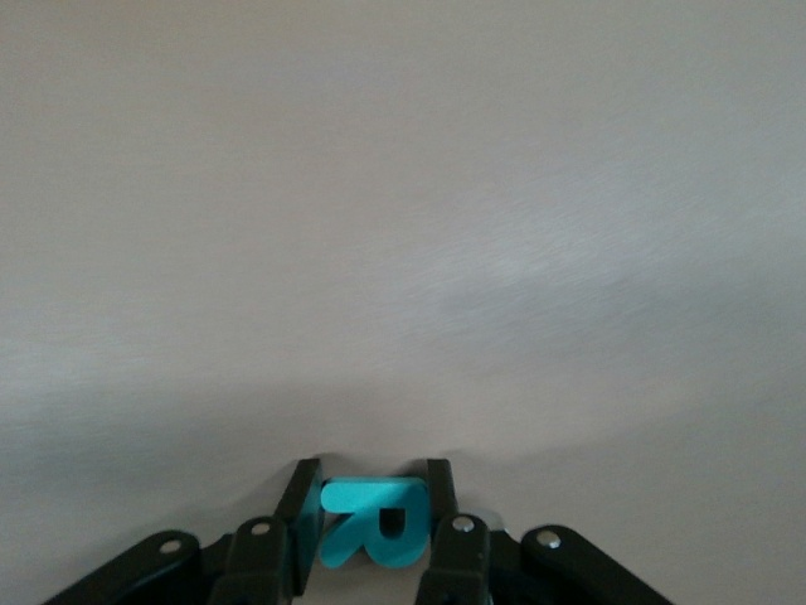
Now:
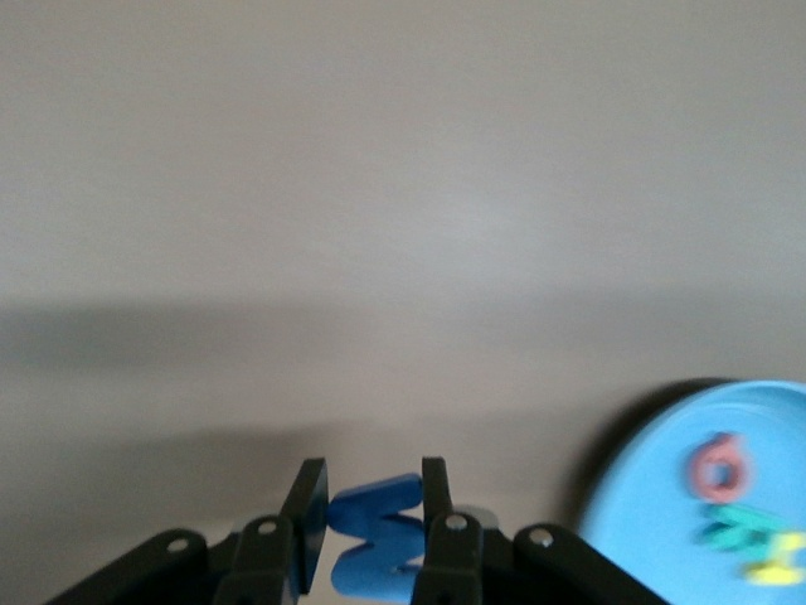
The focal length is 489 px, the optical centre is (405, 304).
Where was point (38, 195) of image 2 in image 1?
[312, 286]
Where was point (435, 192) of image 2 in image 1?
[752, 177]
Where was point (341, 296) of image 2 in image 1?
[684, 329]
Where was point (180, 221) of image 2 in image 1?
[478, 279]
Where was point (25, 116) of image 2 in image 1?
[282, 196]
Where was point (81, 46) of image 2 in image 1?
[326, 101]
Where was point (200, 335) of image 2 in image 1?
[534, 418]
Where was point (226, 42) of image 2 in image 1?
[478, 59]
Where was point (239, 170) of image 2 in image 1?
[530, 202]
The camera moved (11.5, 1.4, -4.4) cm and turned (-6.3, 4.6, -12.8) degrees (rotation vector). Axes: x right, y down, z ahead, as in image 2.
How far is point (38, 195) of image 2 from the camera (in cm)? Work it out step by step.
In image 1: (312, 286)
Lens distortion: small
Without the rotation = (312, 286) rotated by (6.3, -4.6, 12.8) degrees = (282, 206)
Disparity in x = 282 - 38 = 244 px
Pixels from centre = 282 - 405 = -123 px
Depth = (focal length * move right - pixels from centre * move ahead) / disparity = (489 * 11.5 - (-123) * (-4.4)) / 244 = (5623.5 - 541.2) / 244 = 5082.3 / 244 = 20.8 cm
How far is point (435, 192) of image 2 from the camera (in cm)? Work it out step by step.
In image 1: (752, 177)
Lens distortion: small
Without the rotation = (752, 177) rotated by (6.3, -4.6, 12.8) degrees = (728, 202)
Disparity in x = 728 - 435 = 293 px
Pixels from centre = 728 - 405 = 323 px
Depth = (focal length * move right - pixels from centre * move ahead) / disparity = (489 * 11.5 - 323 * (-4.4)) / 293 = (5623.5 - (-1421.2)) / 293 = 7044.7 / 293 = 24.0 cm
